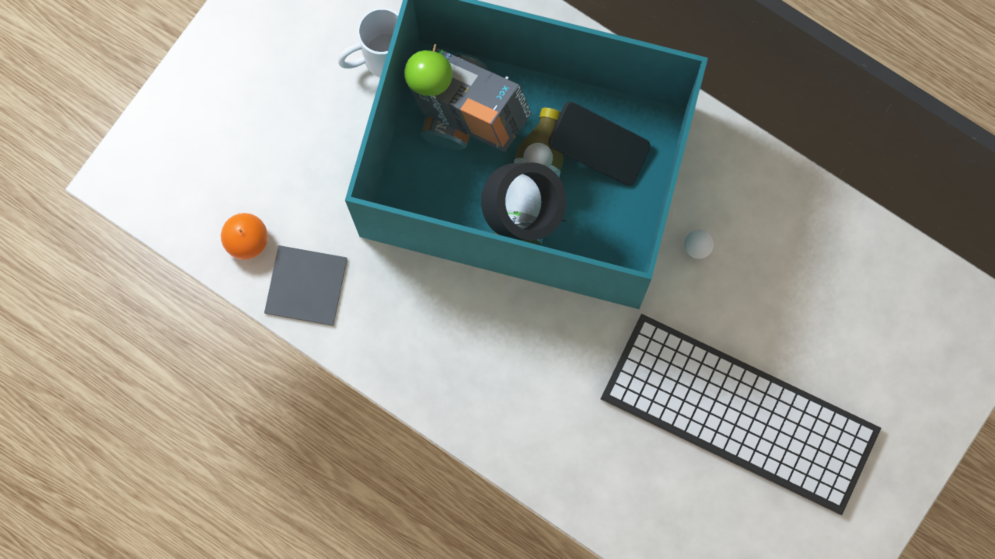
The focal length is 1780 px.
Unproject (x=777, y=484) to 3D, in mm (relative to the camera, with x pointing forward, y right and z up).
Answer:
(2387, 377, -275)

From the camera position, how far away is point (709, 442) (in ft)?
7.84

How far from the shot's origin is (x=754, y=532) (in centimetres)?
238.4

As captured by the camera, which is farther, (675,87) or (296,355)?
(296,355)

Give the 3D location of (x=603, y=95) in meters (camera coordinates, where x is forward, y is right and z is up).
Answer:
(2.498, 0.149, 0.260)

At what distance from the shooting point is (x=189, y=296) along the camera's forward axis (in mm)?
3219

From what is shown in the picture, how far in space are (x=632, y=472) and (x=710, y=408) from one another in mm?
136

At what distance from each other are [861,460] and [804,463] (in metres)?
0.08

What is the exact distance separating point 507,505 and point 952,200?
39.25 inches

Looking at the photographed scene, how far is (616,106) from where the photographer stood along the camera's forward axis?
2494 millimetres

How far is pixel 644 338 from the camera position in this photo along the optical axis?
2418mm

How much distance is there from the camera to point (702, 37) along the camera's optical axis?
2.62m

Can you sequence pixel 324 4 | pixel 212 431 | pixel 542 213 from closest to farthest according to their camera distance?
1. pixel 542 213
2. pixel 324 4
3. pixel 212 431

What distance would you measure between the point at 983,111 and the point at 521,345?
126.7 cm

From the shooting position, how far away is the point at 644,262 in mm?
2452

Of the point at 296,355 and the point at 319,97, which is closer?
the point at 319,97

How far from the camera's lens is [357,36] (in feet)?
7.89

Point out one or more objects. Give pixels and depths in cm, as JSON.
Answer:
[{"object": "tile", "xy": [305, 285], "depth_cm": 244.6}]
